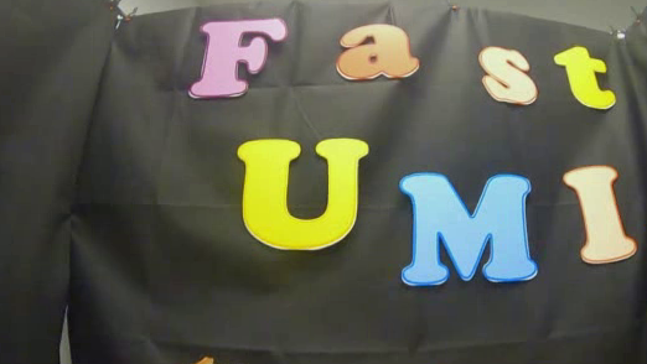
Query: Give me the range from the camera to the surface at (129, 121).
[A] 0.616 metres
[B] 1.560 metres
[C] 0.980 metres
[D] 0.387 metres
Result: [C]
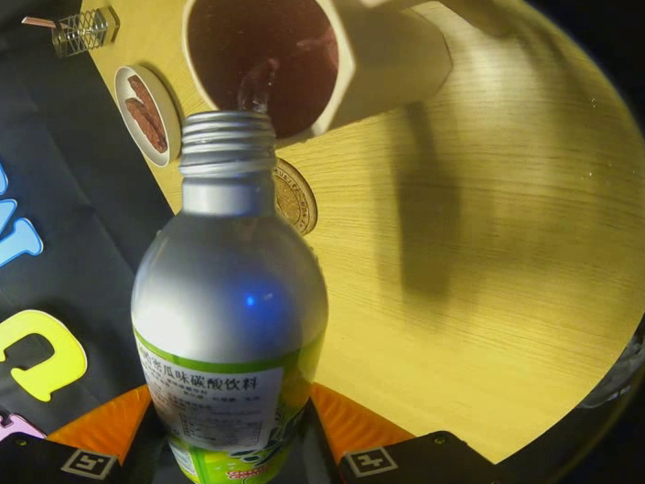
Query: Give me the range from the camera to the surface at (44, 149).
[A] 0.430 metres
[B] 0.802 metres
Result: [A]
